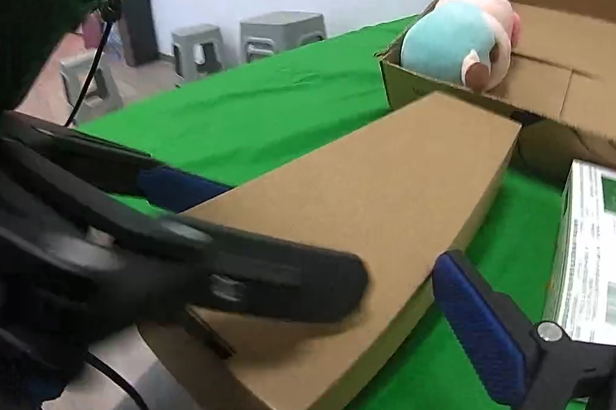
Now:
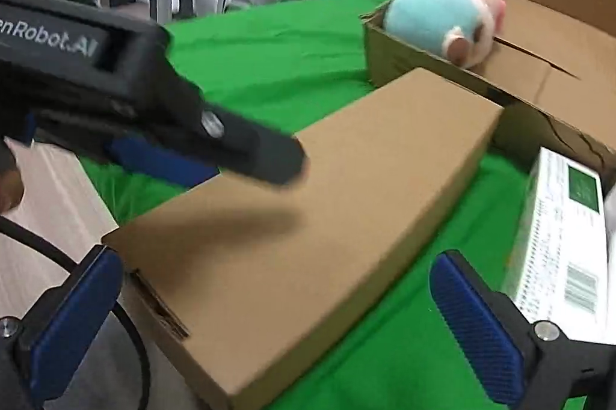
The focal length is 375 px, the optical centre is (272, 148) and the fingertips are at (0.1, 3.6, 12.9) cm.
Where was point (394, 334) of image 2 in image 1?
[433, 377]
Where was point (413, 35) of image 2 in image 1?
[430, 66]
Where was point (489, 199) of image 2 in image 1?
[525, 226]
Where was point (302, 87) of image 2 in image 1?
[331, 133]
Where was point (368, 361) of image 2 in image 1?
[409, 401]
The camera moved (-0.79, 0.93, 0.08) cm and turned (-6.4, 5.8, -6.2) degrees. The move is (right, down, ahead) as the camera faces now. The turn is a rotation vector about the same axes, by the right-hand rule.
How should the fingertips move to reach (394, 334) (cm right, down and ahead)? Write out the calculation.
Same point in image 1: (433, 377)
Lens distortion: too large to triangulate
Depth by eye ≈ 16.1 cm
Right of the camera ≈ 6.0 cm
Down from the camera ≈ 9.2 cm
Offset = (right, down, depth) − fingertips = (6.0, 9.2, 16.1) − (0.1, 3.6, 12.9) = (5.9, 5.6, 3.2) cm
Between the fingers? no
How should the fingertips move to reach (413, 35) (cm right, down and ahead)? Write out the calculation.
Same point in image 1: (430, 66)
Lens distortion: too large to triangulate
Depth by eye ≈ 30.6 cm
Right of the camera ≈ 12.5 cm
Down from the camera ≈ -10.1 cm
Offset = (right, down, depth) − fingertips = (12.5, -10.1, 30.6) − (0.1, 3.6, 12.9) = (12.4, -13.7, 17.7) cm
Between the fingers? no
